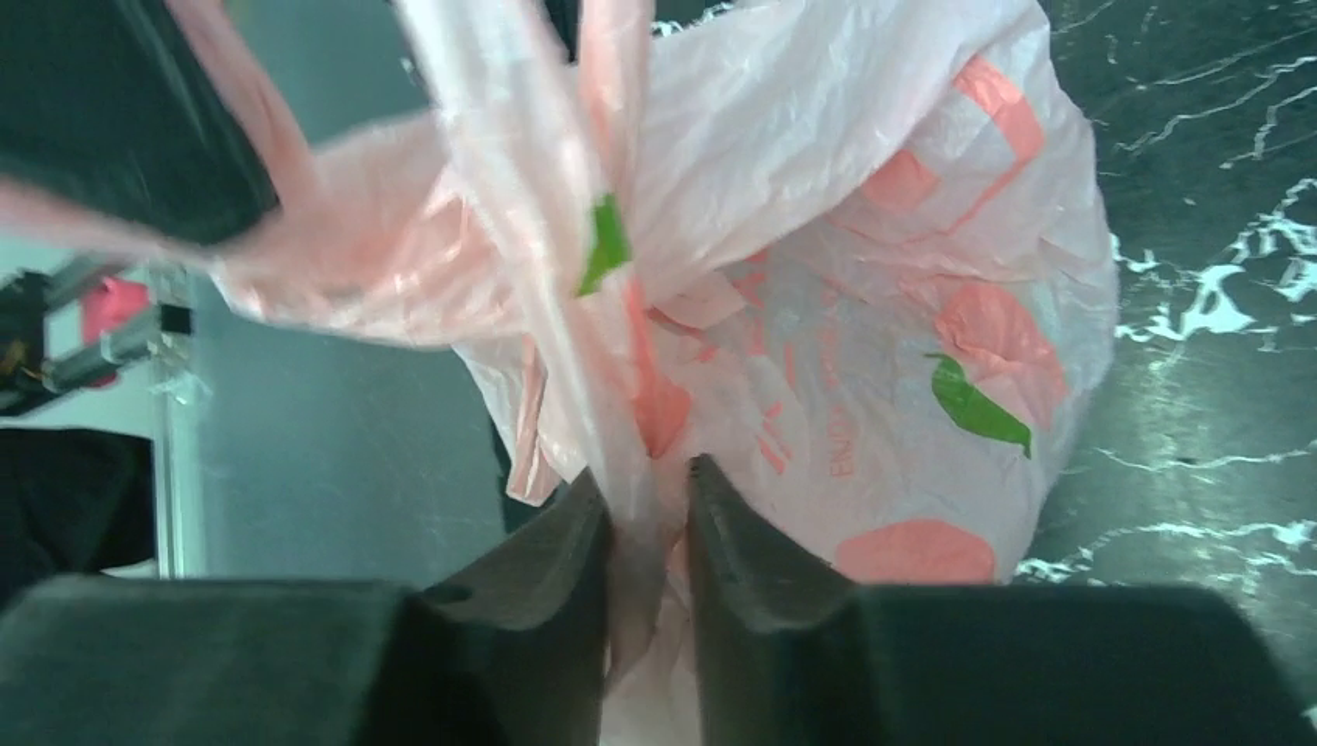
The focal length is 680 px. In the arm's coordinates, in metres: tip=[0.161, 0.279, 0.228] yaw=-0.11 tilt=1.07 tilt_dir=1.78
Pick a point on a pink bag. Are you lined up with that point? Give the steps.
Pink bag: at (743, 240)
Where the gripper would land if lowered straight down: (863, 459)
Offset right in the picture: about 0.012 m, ignoring height (the point only appears left of the landing spot because of the viewpoint)
Offset up in the picture: about 0.057 m
Picture right, in the arm's axes = (cos(yaw), sin(yaw)) = (cos(-0.11), sin(-0.11)) = (0.994, -0.110)
Picture up, in the arm's axes = (-sin(yaw), cos(yaw)) = (0.110, 0.994)
Move = offset right * picture right + offset up * picture up = 0.012 * (0.994, -0.110) + 0.057 * (0.110, 0.994) = (0.018, 0.055) m
Target = tip + move = (0.161, 0.279) + (0.018, 0.055) = (0.179, 0.334) m
Length of the move = sqrt(0.018^2 + 0.055^2) = 0.058 m
Lined up (within 0.02 m)? 0.058 >= 0.02, so no
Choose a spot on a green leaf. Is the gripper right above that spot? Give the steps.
Green leaf: at (611, 255)
Where the gripper would land if lowered straight down: (863, 459)
Offset right in the picture: about 0.015 m, ignoring height (the point only appears left of the landing spot because of the viewpoint)
Offset up in the picture: about 0.035 m
Picture right, in the arm's axes = (cos(yaw), sin(yaw)) = (cos(-0.11), sin(-0.11)) = (0.994, -0.110)
Picture up, in the arm's axes = (-sin(yaw), cos(yaw)) = (0.110, 0.994)
Move = offset right * picture right + offset up * picture up = 0.015 * (0.994, -0.110) + 0.035 * (0.110, 0.994) = (0.019, 0.033) m
Target = tip + move = (0.161, 0.279) + (0.019, 0.033) = (0.180, 0.312) m
Length of the move = sqrt(0.019^2 + 0.033^2) = 0.038 m
Lined up (within 0.02 m)? 0.038 >= 0.02, so no
